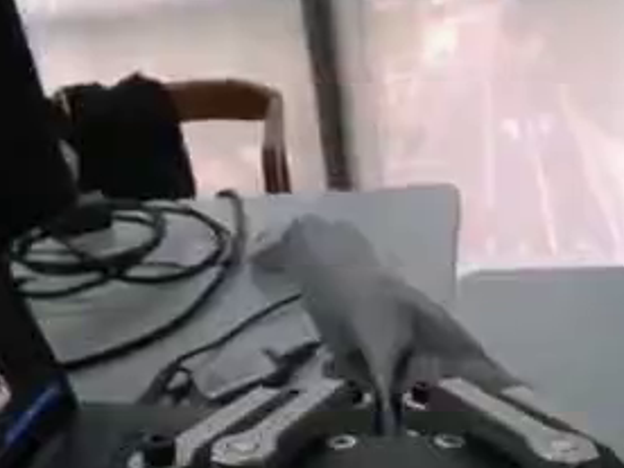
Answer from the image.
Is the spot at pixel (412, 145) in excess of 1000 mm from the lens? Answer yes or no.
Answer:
yes
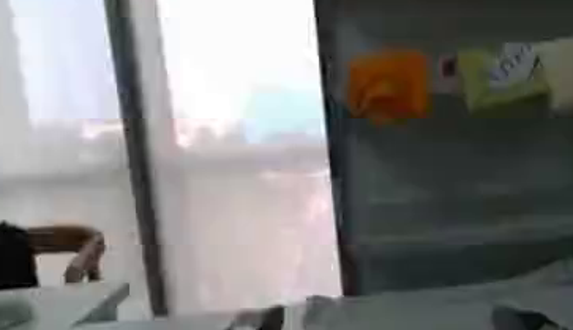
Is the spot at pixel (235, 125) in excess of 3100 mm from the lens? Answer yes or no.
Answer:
no
